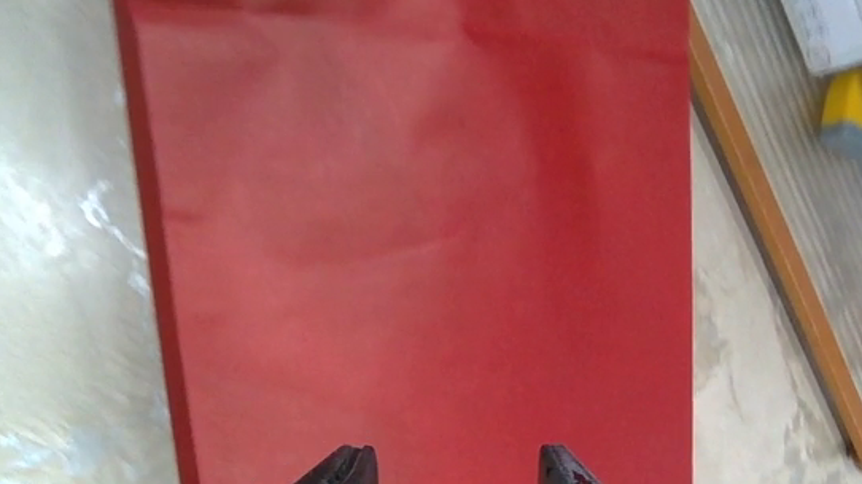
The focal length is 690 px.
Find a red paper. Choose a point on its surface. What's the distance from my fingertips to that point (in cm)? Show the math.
Where the fingertips would meet: pixel (455, 455), depth ≈ 14.8 cm
Red paper: pixel (407, 113), depth ≈ 25.2 cm
Forward = object depth − fingertip depth = 25.2 − 14.8 = 10.4 cm
Right of the fingertips ≈ -2.3 cm
Down from the fingertips ≈ -10.9 cm
Straight-line distance = √(forward² + right² + down²) = √(10.4² + (-2.3)² + (-10.9)²) = 15.2 cm
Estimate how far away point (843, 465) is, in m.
0.536
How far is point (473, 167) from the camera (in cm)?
26.8
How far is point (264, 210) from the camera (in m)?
0.233
